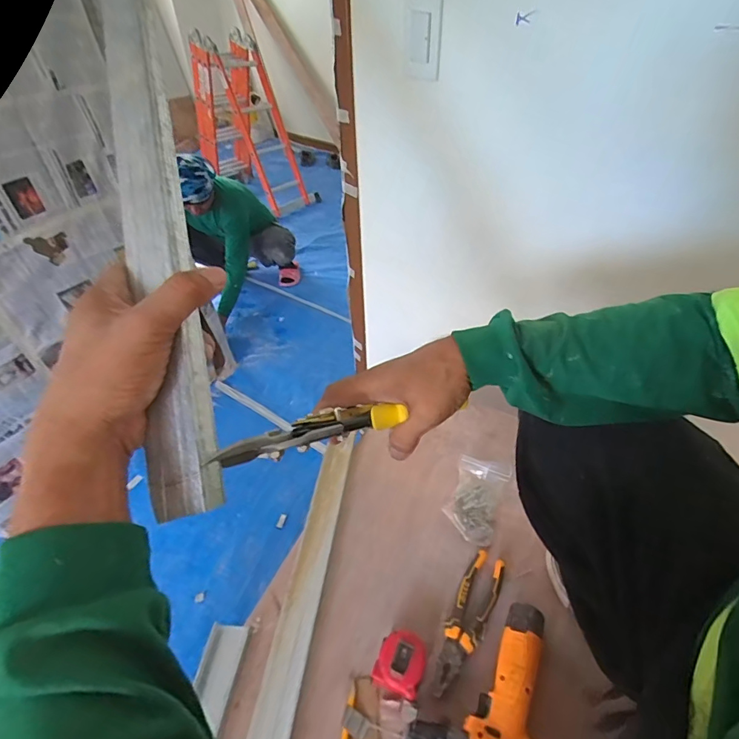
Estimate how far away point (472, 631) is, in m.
0.608
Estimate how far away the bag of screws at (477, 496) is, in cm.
75.1
